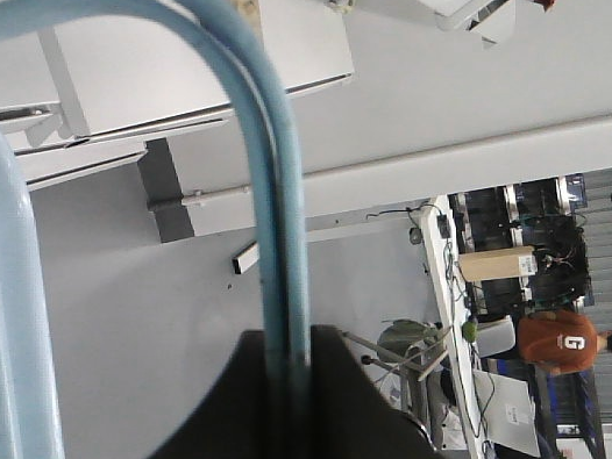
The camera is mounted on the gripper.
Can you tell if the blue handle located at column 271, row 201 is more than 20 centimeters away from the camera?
No
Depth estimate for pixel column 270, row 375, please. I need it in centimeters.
9.3 centimeters
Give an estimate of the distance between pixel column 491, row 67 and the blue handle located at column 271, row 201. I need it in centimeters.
124.2 centimeters
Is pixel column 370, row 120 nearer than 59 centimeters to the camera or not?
No
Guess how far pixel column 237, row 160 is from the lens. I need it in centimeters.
145.6 centimeters
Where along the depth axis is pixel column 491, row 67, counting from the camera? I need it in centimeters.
122.1 centimeters
